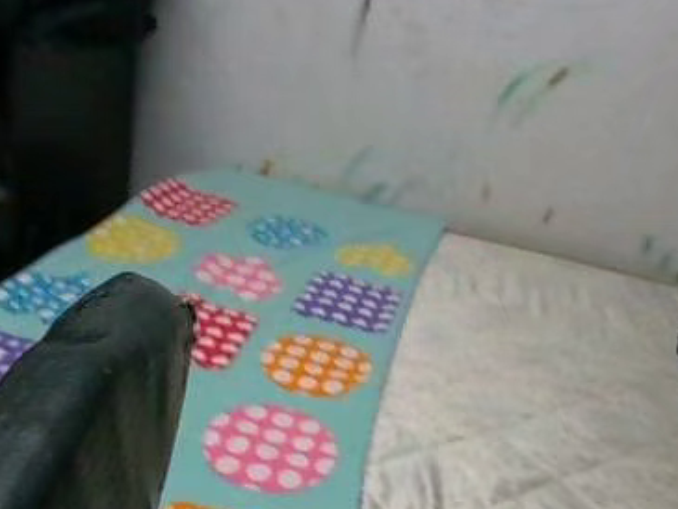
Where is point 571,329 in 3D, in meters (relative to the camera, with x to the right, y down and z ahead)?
(0.324, 0.105, 1.036)

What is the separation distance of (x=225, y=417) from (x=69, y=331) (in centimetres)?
67.4

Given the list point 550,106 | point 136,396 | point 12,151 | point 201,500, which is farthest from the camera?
point 550,106

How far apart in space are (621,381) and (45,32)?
855 millimetres

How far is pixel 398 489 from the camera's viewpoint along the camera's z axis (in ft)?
2.208

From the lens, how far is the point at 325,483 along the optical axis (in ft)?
2.184

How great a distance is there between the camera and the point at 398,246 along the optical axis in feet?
3.887

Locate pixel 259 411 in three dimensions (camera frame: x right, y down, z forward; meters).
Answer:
(-0.078, 0.155, 0.748)

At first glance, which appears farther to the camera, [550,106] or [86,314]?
[550,106]

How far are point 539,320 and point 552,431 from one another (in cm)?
27.0

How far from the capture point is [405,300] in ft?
3.359

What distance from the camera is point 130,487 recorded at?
8.0 cm

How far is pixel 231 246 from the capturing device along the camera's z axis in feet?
3.511

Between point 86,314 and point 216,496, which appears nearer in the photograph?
point 86,314

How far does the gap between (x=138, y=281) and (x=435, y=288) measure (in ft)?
3.271

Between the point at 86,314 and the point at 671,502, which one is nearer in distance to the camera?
the point at 86,314

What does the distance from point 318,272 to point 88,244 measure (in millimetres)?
302

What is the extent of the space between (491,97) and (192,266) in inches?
22.95

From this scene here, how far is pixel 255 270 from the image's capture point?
40.14 inches

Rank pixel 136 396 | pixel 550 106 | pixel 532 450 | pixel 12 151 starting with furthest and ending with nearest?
1. pixel 550 106
2. pixel 12 151
3. pixel 532 450
4. pixel 136 396

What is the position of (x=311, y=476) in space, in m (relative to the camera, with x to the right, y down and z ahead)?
(-0.024, 0.198, 0.671)

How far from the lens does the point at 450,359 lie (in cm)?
90.2

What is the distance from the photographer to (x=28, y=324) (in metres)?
0.820
